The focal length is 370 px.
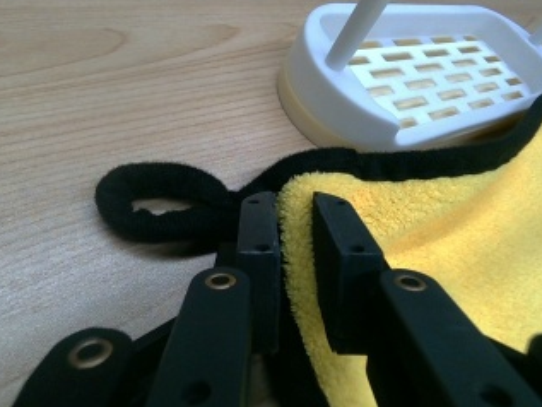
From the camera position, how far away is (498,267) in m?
0.130

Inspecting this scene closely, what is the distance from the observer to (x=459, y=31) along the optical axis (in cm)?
21.4

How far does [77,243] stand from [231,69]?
0.093m

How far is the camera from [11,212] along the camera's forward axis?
9.3 cm

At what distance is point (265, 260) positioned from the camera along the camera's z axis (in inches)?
2.90

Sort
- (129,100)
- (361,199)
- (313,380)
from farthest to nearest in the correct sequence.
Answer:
(129,100) > (361,199) > (313,380)

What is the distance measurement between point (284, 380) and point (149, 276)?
44 millimetres

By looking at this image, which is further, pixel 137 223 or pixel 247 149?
pixel 247 149

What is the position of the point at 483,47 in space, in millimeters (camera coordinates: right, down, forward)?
(124, -91, 220)

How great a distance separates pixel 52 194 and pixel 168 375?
0.074 meters

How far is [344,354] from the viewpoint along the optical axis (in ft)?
0.255

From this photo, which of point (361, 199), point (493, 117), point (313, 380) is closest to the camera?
point (313, 380)

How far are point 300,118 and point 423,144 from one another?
52 mm

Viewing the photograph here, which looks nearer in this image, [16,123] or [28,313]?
[28,313]

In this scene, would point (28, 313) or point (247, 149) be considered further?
point (247, 149)

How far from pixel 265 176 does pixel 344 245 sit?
0.120 ft

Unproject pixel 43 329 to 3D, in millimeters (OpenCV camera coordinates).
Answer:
(-53, 29, 83)

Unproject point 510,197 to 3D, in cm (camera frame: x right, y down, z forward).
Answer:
(10.4, -0.3, 16.4)

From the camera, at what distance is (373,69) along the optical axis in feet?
0.541

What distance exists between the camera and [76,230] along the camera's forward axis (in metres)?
0.097

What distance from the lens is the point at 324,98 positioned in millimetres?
131

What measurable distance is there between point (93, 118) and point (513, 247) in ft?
0.512

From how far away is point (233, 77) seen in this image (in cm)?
14.9
